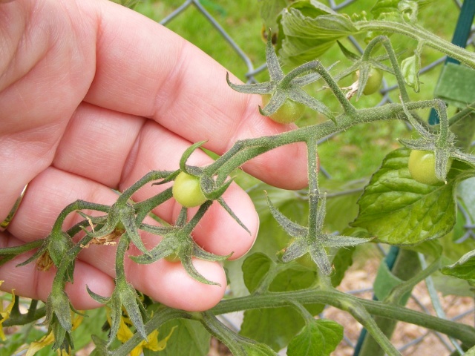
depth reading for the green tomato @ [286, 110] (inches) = 11
